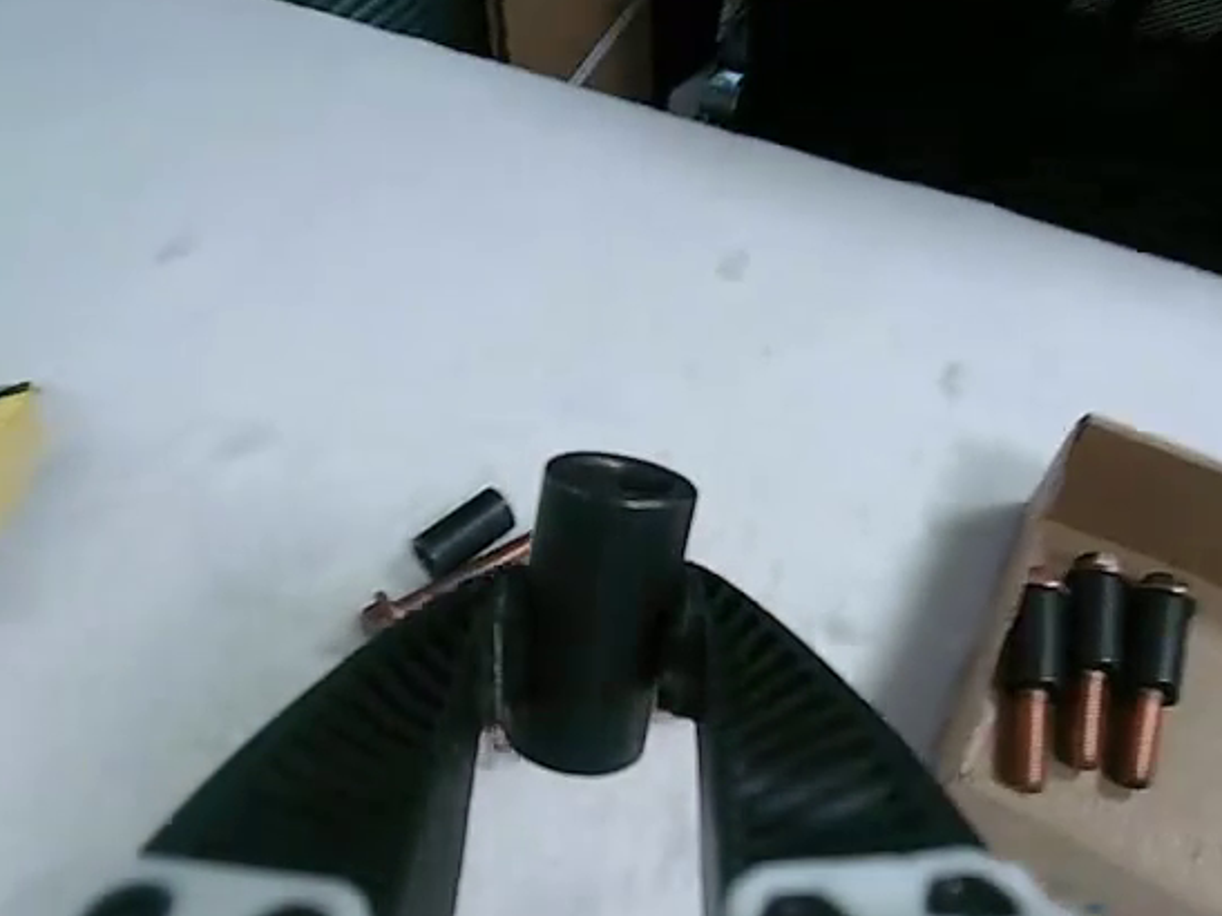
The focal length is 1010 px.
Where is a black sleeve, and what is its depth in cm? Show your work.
Location: (606, 532)
Opposite edges: (526, 595), (668, 634)
Size in pixels = sqrt((668 - 526)**2 + (634 - 595)**2) = 147 px
True size ~ 1.9 cm
Distance from the camera = focal length * true size / size in pixels = 1010 * 1.9 / 147 = 13.1 cm
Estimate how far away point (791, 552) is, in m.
0.357
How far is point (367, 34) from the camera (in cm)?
59.0
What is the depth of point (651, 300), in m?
0.443
